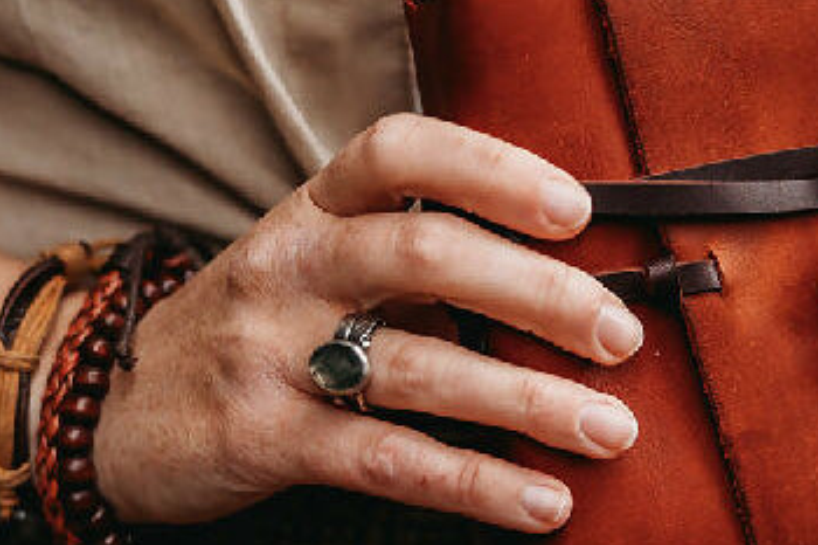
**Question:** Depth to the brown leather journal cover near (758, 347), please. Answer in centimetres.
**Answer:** Roughly 55.8 cm.

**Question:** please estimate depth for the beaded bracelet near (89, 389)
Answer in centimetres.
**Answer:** Depth: 61.0 cm.

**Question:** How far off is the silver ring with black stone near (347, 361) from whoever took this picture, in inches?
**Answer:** I'd say 22.2 in.

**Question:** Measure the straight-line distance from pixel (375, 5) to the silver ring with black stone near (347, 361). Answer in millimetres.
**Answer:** I get 111 mm.

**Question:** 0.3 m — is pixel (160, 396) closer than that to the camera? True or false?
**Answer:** False

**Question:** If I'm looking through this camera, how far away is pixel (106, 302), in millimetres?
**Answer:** Around 618 mm.

